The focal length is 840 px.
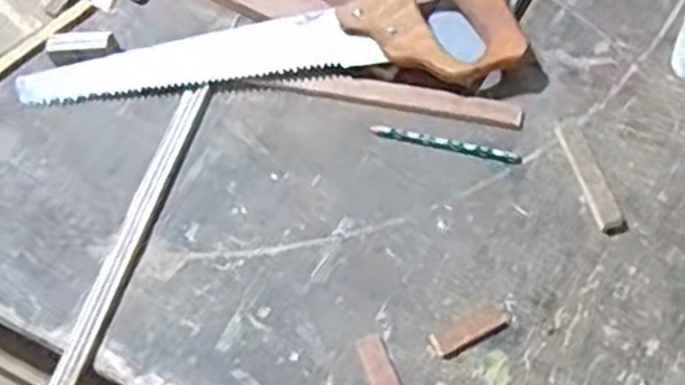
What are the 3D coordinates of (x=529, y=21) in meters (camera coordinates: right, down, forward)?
(0.169, -0.155, 0.751)

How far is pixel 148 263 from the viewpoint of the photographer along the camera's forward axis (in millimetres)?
670

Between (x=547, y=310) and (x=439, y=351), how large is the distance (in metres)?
0.089

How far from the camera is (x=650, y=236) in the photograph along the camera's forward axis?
2.134ft

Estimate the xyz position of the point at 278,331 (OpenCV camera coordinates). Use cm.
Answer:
(-4.8, 10.5, 64.2)

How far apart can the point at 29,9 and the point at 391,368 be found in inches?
18.56

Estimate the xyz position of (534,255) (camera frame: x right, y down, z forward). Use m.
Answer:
(0.151, 0.049, 0.650)

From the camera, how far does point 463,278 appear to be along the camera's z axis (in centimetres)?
64.6

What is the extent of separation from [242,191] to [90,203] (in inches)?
4.94

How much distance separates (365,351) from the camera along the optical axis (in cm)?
62.7

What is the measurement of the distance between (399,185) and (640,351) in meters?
0.225

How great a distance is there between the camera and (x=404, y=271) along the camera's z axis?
2.142ft

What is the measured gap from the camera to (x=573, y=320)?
62.7cm

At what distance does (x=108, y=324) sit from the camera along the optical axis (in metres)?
0.650

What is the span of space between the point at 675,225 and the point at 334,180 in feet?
0.904

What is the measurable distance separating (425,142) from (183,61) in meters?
0.225

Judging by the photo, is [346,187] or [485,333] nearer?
[485,333]

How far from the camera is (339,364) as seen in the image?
2.055 ft

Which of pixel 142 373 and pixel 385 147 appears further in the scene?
pixel 385 147

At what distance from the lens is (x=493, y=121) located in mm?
704
